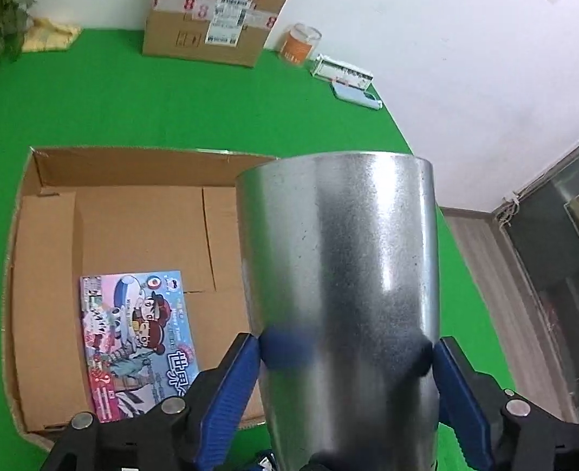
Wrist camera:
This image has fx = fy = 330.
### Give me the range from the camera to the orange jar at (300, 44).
Approximately 699 mm

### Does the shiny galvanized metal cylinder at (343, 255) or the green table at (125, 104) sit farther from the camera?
The green table

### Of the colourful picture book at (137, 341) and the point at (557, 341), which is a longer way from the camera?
The point at (557, 341)

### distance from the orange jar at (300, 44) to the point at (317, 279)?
Approximately 765 mm

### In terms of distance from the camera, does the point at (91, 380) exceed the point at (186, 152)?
No

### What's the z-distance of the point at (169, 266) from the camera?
Approximately 385 mm

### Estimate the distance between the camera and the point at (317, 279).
Approximately 88 mm

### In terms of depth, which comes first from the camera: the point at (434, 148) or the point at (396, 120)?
The point at (396, 120)

